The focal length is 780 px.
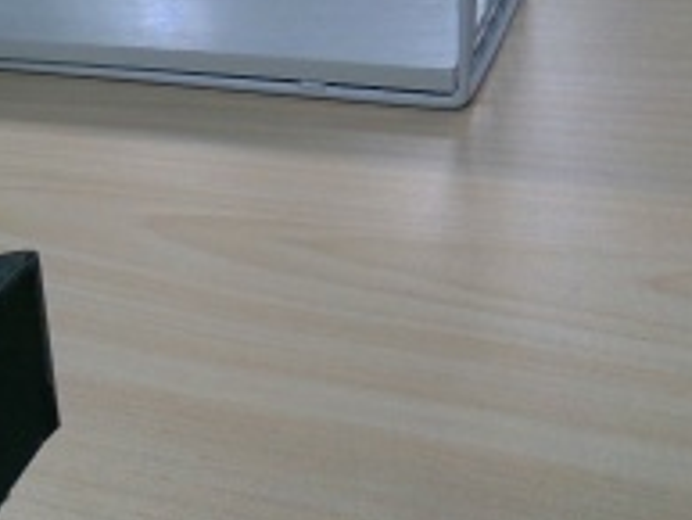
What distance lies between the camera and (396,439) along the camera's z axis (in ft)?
0.546

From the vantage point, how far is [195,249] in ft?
0.741

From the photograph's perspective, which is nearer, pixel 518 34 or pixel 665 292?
pixel 665 292

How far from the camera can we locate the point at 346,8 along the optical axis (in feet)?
1.150

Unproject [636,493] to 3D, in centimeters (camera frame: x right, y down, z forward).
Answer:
(5.6, 4.5, 15.2)

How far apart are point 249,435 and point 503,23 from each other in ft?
0.774

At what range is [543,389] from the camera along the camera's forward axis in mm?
174

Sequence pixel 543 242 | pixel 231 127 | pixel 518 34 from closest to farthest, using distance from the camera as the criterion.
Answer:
pixel 543 242
pixel 231 127
pixel 518 34

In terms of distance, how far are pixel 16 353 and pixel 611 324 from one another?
0.478ft

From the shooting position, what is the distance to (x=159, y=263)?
221mm

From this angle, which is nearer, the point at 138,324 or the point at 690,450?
the point at 690,450

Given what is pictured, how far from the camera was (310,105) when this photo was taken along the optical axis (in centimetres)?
29.4

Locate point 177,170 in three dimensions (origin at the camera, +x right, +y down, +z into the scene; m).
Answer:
(-0.057, -0.031, 0.263)

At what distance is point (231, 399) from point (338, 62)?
153mm

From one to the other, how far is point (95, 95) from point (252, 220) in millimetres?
123

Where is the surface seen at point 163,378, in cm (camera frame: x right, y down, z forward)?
(-4.3, 2.8, 18.5)

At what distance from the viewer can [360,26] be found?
13.10 inches

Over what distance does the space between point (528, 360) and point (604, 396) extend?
0.73 inches

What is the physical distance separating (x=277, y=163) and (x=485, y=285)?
0.091 m

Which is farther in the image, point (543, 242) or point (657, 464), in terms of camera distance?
point (543, 242)

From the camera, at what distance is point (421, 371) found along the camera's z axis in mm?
181

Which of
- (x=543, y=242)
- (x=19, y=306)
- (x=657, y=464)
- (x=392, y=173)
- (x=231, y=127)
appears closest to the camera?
(x=19, y=306)

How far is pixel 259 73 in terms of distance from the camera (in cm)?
30.5
